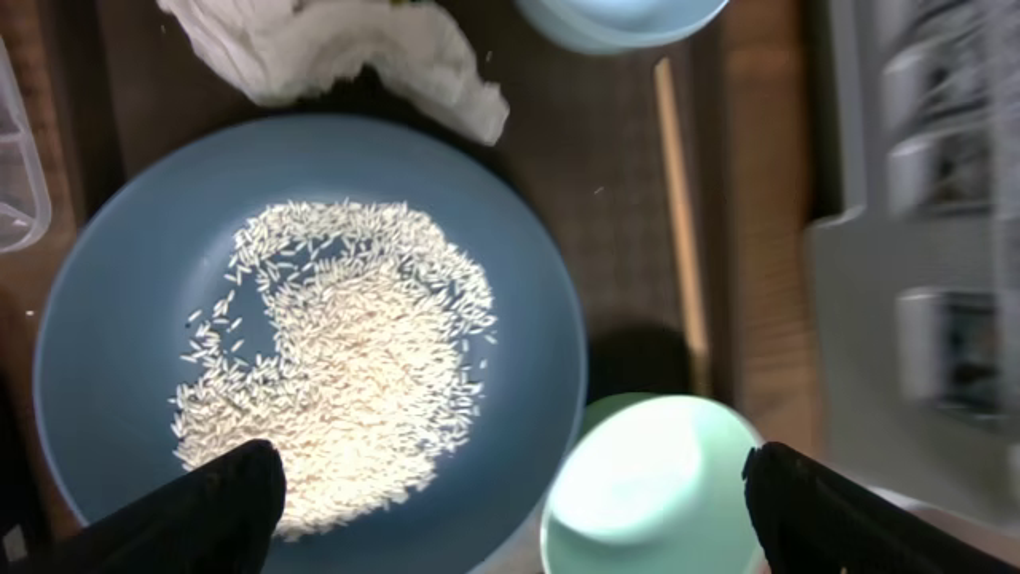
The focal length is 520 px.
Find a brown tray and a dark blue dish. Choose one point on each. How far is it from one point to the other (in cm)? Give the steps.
Brown tray: at (639, 208), depth ≈ 27.4 cm
Dark blue dish: at (129, 303), depth ≈ 20.1 cm
Difference across the image ≈ 22.3 cm
Depth difference = 27.4 - 20.1 = 7.3 cm
Distance = sqrt(difference across the image^2 + depth difference^2) = sqrt(22.3^2 + 7.3^2) = 23.5 cm
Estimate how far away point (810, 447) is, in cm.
31.3
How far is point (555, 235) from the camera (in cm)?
26.4
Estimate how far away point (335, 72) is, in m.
0.215
